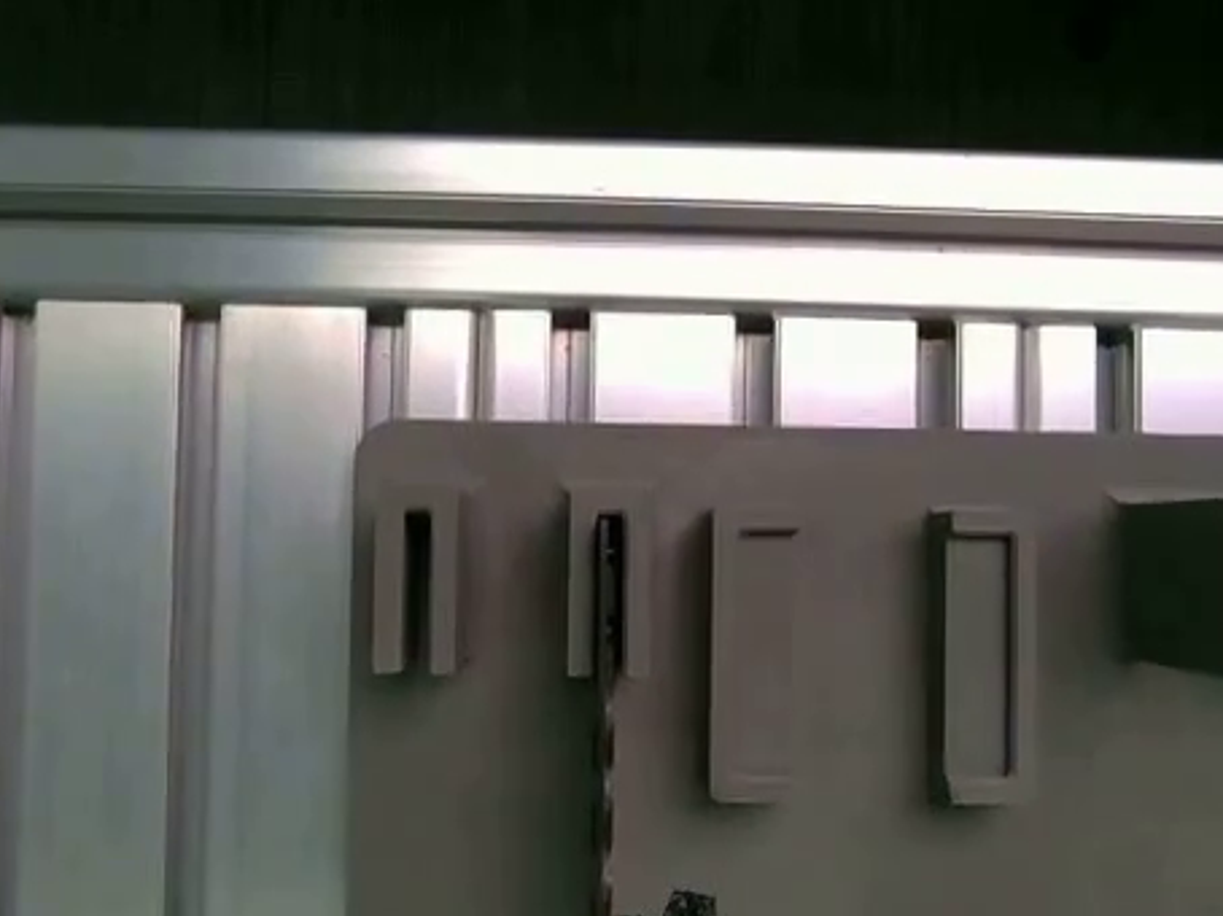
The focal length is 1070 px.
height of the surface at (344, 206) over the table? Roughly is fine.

Roughly 0 millimeters.

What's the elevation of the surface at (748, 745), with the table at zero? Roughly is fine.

Roughly 17 millimeters.

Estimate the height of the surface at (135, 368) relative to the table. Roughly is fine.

Roughly 0 millimeters.

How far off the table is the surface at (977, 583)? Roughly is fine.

Roughly 16 millimeters.

